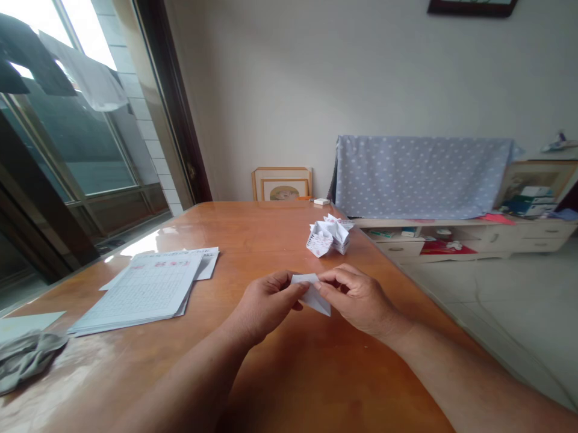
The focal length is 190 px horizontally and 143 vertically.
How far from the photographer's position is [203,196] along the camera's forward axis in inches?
59.23

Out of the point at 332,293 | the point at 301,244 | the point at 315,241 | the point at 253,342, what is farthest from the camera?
the point at 301,244

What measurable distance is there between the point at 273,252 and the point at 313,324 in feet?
0.933

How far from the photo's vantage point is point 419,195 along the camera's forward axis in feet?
4.982

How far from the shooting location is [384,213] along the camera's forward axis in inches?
61.87

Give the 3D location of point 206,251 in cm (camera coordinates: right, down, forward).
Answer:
(-23.6, 13.7, 57.0)

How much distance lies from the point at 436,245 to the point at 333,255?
185.9 centimetres

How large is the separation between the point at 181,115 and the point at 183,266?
1205 mm

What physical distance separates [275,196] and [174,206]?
31.33 inches

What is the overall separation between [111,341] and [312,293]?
0.332 m

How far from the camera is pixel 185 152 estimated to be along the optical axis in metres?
1.270

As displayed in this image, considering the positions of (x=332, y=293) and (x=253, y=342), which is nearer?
(x=253, y=342)

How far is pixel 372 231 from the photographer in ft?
5.466

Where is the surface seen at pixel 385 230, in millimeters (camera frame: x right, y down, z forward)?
(865, 174, 1651)

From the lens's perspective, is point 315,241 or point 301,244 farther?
point 301,244

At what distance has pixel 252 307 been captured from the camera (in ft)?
0.769

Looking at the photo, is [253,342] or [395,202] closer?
[253,342]

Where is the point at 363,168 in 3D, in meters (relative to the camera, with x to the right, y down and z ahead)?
(0.548, -0.455, 1.383)

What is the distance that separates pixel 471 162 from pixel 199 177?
2.028 metres

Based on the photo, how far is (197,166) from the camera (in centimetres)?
138.6

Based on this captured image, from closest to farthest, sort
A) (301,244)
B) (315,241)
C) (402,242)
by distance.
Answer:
(315,241), (301,244), (402,242)

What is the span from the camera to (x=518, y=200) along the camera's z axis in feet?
5.616

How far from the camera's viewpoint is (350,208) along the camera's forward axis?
1517mm
